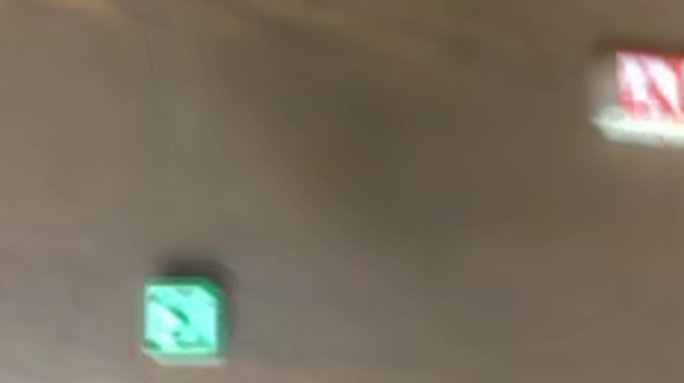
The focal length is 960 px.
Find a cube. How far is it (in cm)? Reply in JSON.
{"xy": [184, 325], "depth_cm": 40.0}
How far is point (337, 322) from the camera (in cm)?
43.4
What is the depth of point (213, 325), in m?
0.40
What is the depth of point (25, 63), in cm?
46.8
